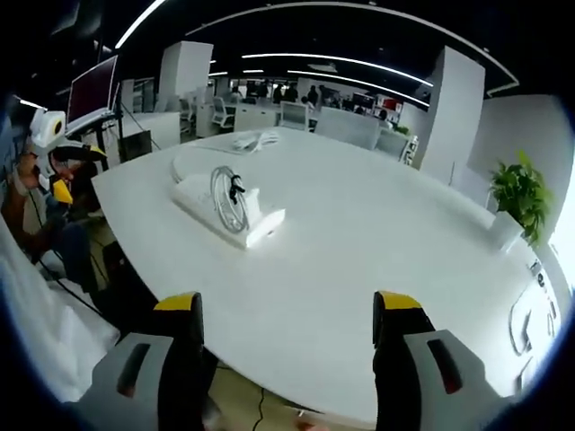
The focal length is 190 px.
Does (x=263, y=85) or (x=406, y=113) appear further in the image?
(x=263, y=85)

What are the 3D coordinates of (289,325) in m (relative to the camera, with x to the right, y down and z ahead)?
(0.002, 0.113, 0.168)

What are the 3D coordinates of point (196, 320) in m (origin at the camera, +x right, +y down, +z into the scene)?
(-0.047, 0.054, 0.077)

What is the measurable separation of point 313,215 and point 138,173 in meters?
0.468

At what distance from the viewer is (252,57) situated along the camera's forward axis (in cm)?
377.4

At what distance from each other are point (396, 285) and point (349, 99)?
15.788 feet

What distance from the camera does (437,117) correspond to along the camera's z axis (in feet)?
5.548

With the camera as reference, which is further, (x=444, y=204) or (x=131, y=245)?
(x=444, y=204)

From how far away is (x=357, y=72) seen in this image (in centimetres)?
344.8

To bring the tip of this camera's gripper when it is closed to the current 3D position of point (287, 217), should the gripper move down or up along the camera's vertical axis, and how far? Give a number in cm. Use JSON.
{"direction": "up", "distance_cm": 4.8}

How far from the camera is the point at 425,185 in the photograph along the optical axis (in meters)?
0.674

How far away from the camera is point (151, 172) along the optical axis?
403mm

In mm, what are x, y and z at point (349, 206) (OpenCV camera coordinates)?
(130, -14, 392)

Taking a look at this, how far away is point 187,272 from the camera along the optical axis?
0.199 meters

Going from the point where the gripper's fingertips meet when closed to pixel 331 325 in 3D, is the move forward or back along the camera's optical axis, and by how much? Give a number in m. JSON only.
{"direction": "forward", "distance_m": 0.045}

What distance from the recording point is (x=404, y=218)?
0.391 m

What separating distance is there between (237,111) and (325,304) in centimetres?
329.3

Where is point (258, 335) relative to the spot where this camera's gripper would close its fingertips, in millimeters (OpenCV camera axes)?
(-40, 62, 27)

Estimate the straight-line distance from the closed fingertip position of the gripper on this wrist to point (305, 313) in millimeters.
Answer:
76

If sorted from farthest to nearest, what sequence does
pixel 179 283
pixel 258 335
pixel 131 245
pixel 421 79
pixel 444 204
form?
pixel 421 79, pixel 444 204, pixel 131 245, pixel 179 283, pixel 258 335

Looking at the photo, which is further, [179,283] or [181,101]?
[181,101]

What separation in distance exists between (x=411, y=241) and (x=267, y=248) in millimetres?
280

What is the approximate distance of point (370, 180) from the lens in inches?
22.20

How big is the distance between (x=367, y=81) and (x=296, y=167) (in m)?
4.635

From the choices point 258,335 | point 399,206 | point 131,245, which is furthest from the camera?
point 399,206

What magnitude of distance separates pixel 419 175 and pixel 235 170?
2.898ft

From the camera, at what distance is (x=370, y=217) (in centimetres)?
36.9
